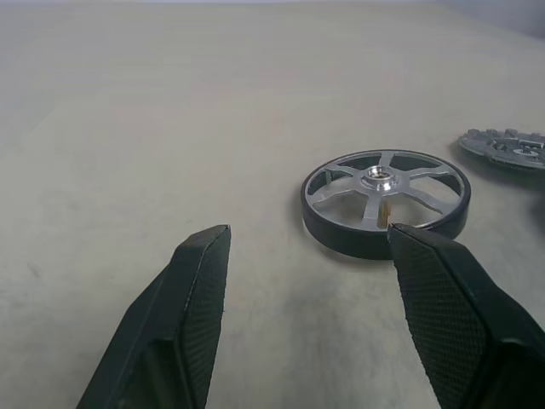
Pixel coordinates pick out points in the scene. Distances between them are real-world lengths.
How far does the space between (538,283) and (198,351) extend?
0.151 meters

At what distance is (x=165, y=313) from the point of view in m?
0.062

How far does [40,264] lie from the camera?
153 mm

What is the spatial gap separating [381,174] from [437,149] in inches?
3.50

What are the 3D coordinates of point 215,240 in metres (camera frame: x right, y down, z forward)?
(-0.014, 0.008, 0.084)

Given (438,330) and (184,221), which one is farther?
(184,221)

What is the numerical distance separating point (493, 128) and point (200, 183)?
0.750ft

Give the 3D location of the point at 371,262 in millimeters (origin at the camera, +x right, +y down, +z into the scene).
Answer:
(46, 25, 152)

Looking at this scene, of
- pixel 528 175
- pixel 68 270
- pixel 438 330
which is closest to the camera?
pixel 438 330

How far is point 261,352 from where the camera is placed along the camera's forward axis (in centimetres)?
11.8

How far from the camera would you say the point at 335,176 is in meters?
0.185

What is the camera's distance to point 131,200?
0.190 meters

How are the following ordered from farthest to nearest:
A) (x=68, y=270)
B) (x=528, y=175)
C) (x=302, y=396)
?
(x=528, y=175)
(x=68, y=270)
(x=302, y=396)

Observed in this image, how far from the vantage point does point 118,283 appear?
14.6 centimetres

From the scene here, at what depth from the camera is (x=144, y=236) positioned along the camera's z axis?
0.169 meters

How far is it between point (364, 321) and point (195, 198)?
0.114m

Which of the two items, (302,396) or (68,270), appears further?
(68,270)

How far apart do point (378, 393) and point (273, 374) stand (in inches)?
1.36

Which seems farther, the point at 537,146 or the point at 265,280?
the point at 537,146

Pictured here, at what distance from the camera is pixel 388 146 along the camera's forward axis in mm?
234

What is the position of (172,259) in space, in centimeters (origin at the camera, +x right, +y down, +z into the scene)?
(-2.2, 1.1, 7.5)

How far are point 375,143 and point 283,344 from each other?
0.547 ft

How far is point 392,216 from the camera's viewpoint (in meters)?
0.167
